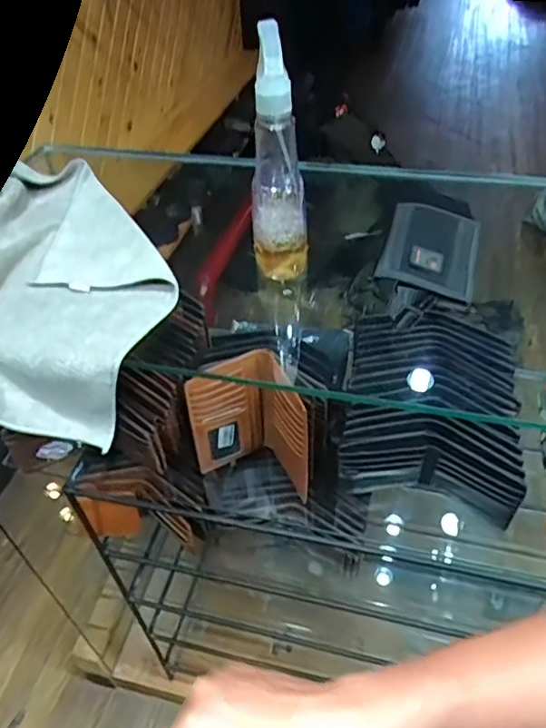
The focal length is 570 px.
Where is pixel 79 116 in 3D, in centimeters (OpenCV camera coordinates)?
(-58.4, -74.6, 172.1)

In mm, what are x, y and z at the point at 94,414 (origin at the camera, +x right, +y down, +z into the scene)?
(-175, 49, 561)

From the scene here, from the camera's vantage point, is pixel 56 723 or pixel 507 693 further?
pixel 56 723

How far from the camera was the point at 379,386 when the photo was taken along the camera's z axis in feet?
2.436

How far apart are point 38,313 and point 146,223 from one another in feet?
5.577

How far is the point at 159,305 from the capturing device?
1.772 feet

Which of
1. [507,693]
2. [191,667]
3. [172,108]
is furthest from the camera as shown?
[172,108]

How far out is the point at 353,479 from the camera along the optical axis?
0.707 meters

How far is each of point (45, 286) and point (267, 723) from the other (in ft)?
1.412

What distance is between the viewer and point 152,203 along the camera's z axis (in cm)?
211.4

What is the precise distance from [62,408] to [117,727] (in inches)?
44.19

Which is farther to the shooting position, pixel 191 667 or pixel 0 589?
pixel 0 589

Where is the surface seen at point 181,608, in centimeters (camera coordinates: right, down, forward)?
(-16.4, 44.1, 102.8)

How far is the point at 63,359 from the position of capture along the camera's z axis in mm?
508

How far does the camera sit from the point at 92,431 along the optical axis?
57.1 centimetres

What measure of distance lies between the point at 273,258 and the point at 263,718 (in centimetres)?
39.3

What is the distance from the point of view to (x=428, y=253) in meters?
0.529

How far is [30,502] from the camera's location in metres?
1.489

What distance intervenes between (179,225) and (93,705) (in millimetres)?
1550

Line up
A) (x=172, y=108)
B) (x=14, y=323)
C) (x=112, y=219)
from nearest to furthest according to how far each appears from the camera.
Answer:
(x=14, y=323) → (x=112, y=219) → (x=172, y=108)

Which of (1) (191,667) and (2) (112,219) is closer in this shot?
(2) (112,219)

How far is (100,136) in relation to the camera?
181.8 centimetres

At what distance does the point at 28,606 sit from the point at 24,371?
123.6cm
